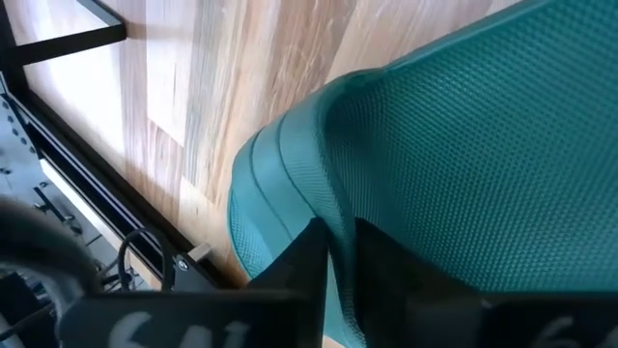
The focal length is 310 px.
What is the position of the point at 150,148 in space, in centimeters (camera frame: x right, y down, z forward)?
(-13.9, -2.5, 26.9)

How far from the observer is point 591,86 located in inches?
3.26

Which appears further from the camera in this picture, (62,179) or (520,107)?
(62,179)

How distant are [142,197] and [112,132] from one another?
0.070 m

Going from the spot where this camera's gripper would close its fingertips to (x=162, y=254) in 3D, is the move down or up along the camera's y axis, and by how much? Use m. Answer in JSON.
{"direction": "down", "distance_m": 0.056}

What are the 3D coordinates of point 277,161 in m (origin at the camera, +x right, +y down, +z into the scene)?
(-0.011, -0.005, 0.106)

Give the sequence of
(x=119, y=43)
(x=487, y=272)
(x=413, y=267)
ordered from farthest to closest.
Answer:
(x=119, y=43)
(x=487, y=272)
(x=413, y=267)

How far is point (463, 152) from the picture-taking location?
103 millimetres

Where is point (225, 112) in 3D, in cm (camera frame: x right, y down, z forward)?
(-5.3, -4.0, 19.5)

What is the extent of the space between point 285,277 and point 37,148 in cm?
47.7

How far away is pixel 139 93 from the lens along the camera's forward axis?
24.2 centimetres

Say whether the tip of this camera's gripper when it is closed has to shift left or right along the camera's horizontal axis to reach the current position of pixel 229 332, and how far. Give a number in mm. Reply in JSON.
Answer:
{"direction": "left", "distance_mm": 19}

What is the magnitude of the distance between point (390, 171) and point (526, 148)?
42 millimetres

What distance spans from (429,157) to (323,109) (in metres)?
0.041

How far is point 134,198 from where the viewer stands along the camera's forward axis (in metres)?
0.322

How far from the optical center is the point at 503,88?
9.2 cm

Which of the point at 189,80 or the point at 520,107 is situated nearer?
the point at 520,107

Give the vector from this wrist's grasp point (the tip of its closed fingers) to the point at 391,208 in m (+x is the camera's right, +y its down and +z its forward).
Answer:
(0.020, -0.007, 0.007)

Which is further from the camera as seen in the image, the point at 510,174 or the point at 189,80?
the point at 189,80

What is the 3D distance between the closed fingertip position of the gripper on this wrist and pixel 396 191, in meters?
0.026

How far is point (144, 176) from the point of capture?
29.8cm

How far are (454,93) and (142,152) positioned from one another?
26.8 centimetres

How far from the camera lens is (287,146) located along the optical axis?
0.335 feet

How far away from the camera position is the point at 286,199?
0.108m

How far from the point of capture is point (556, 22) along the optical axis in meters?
0.081

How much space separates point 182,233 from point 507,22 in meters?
0.299

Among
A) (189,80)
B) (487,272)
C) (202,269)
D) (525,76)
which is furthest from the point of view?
(202,269)
